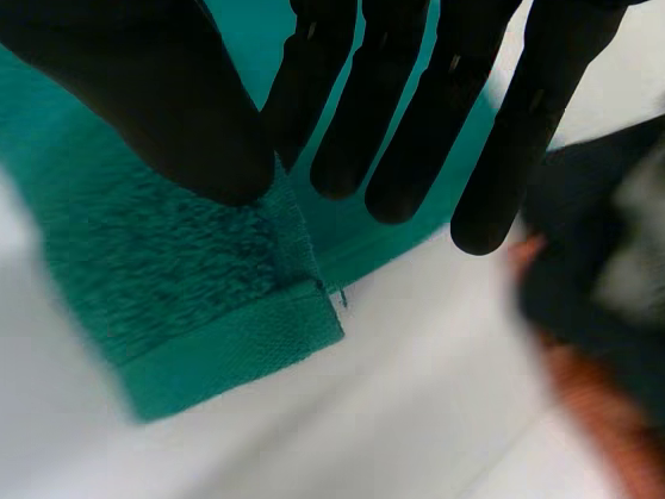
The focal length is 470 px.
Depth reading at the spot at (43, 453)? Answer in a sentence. The spot at (43, 453) has a depth from the camera of 186 mm.
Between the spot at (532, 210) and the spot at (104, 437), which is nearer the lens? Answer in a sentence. In the depth comparison of the spot at (104, 437) and the spot at (532, 210), the closer one is the spot at (104, 437).
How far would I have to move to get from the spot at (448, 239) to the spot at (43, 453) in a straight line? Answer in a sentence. Taking depth into account, the spot at (448, 239) and the spot at (43, 453) are 223 mm apart.
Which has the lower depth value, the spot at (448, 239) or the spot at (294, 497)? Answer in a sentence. Checking the spot at (448, 239) against the spot at (294, 497), the one with less depth is the spot at (294, 497).
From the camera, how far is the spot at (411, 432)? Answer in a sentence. Looking through the camera, the spot at (411, 432) is about 252 mm away.
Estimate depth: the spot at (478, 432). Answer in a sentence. In this image, the depth of the spot at (478, 432) is roughly 269 mm.
